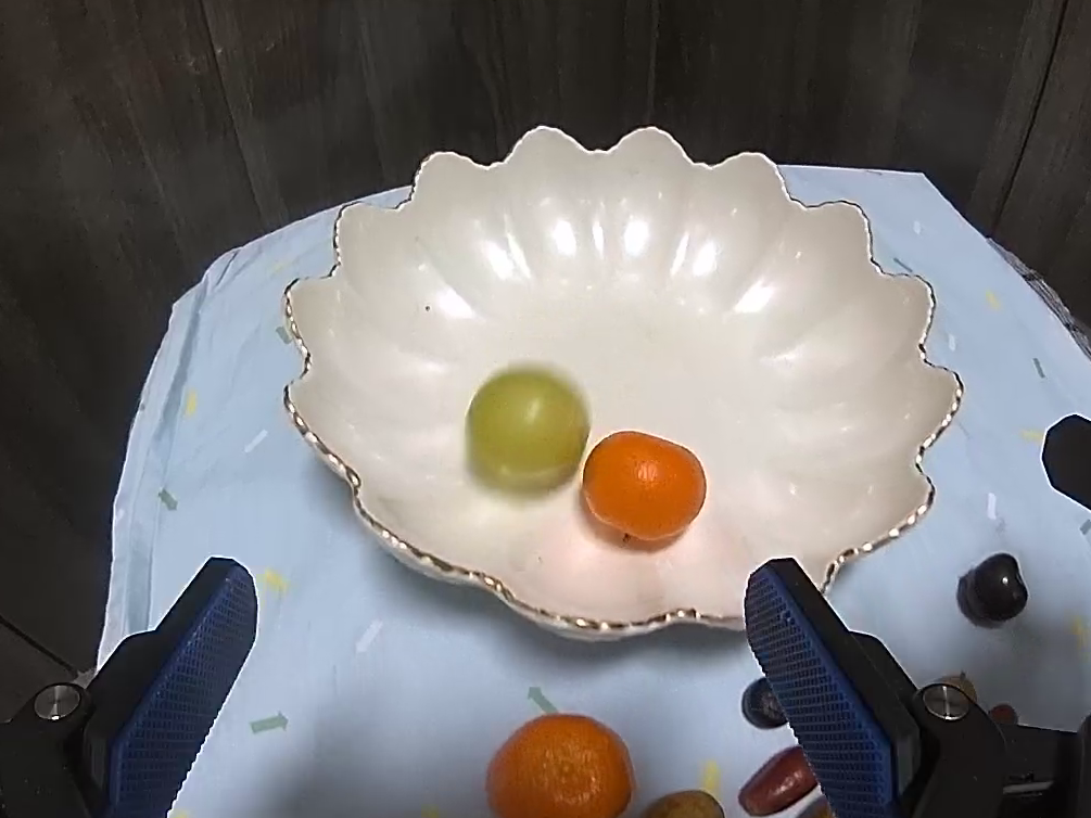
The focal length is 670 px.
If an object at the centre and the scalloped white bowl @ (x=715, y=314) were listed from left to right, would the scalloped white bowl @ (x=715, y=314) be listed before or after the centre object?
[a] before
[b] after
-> b
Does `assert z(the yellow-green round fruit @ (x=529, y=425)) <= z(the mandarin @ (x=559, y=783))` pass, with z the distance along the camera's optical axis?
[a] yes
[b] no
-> b
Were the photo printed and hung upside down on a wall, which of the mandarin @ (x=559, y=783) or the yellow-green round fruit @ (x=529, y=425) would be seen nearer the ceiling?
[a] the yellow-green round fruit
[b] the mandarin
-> b
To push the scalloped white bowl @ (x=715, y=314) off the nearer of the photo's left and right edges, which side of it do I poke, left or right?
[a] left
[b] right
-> a
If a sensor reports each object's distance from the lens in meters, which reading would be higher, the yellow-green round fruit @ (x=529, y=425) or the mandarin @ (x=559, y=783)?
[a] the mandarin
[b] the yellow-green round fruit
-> b
